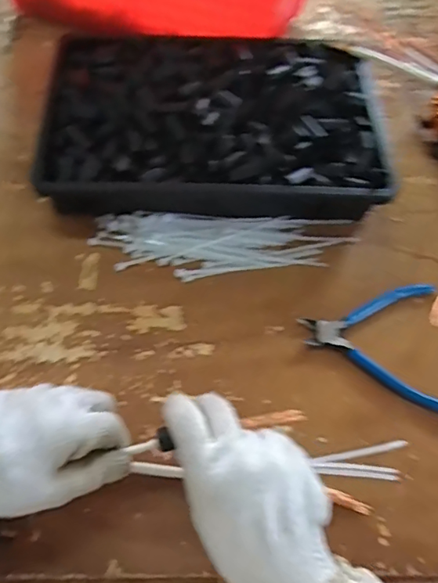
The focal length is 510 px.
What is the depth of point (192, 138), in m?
0.54
